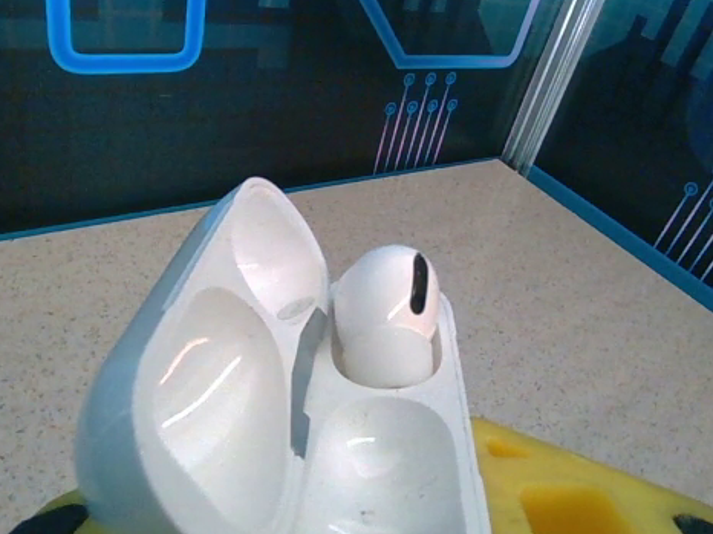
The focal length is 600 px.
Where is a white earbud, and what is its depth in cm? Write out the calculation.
Position in the image: (386, 300)
Endpoints: (334, 316), (436, 316)
Size in the image = 436 - 334 = 102 px
True size ≈ 1.4 cm
Depth = focal length × true size / size in the image = 600 × 1.4 / 102 = 8.2 cm
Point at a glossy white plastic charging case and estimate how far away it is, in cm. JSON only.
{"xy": [228, 449], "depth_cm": 5.6}
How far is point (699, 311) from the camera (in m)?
0.700
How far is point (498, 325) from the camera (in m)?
0.593
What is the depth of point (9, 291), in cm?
48.0
